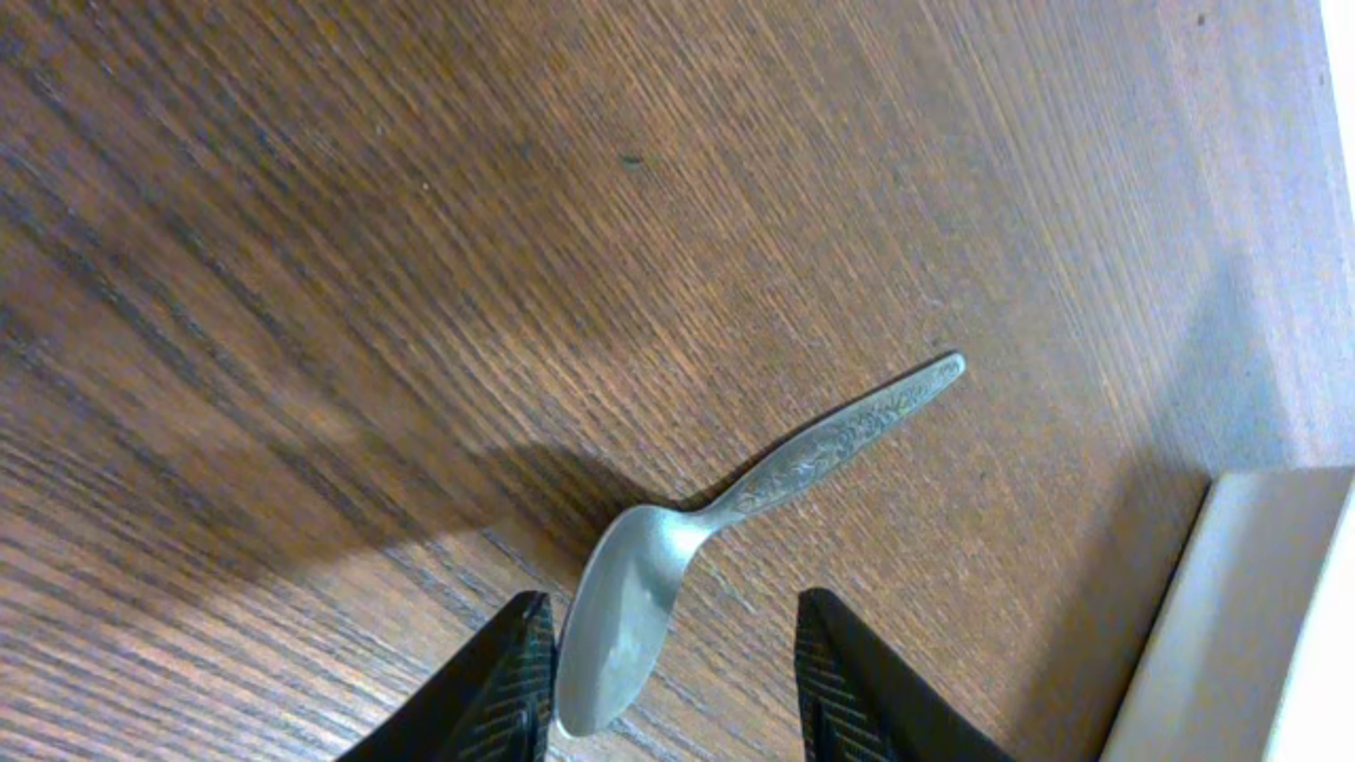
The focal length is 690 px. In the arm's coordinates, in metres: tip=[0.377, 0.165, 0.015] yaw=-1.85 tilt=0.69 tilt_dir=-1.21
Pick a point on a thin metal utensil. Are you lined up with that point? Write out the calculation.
Thin metal utensil: pixel (651, 540)
Spot straight below the gripper: (584, 566)
Error right in the picture ≈ 0.014 m
Error up in the picture ≈ 0.002 m
Picture right, in the arm's axes = (cos(yaw), sin(yaw)) = (cos(-1.85), sin(-1.85)) = (-0.276, -0.961)
Picture up, in the arm's axes = (-sin(yaw), cos(yaw)) = (0.961, -0.276)
Move = error right × picture right + error up × picture up = 0.014 × (-0.276, -0.961) + 0.002 × (0.961, -0.276) = (-0.002, -0.014) m
Goal = tip + move = (0.377, 0.165) + (-0.002, -0.014) = (0.375, 0.151) m
Length of the move = √((-0.002)² + (-0.014)²) = 0.014 m
Lined up (within 0.02 m)? 0.014 < 0.02, so yes
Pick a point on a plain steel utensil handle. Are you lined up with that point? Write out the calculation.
Plain steel utensil handle: pixel (826, 445)
Spot straight below the gripper: (584, 566)
Error right in the picture ≈ 0.059 m
Error up in the picture ≈ 0.016 m
Picture right, in the arm's axes = (cos(yaw), sin(yaw)) = (cos(-1.85), sin(-1.85)) = (-0.276, -0.961)
Picture up, in the arm's axes = (-sin(yaw), cos(yaw)) = (0.961, -0.276)
Move = error right × picture right + error up × picture up = 0.059 × (-0.276, -0.961) + 0.016 × (0.961, -0.276) = (-0.001, -0.061) m
Goal = tip + move = (0.377, 0.165) + (-0.001, -0.061) = (0.376, 0.104) m
Length of the move = √((-0.001)² + (-0.061)²) = 0.061 m
Lined up (within 0.02 m)? 0.061 ≥ 0.02, so no
